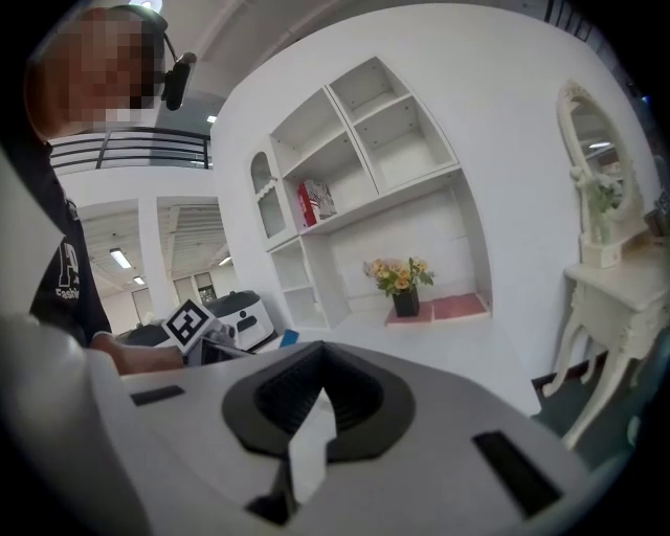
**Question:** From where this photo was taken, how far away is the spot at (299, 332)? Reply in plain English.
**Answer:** The depth is 0.859 meters.

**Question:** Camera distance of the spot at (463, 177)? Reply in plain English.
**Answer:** 0.374 meters or so.

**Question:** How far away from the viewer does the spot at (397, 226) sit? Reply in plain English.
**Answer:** It's roughly 0.720 meters from the lens.

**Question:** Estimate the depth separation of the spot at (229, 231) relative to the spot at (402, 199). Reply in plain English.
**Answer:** Just about 1.025 meters.

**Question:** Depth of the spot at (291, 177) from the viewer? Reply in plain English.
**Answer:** Around 0.752 meters.

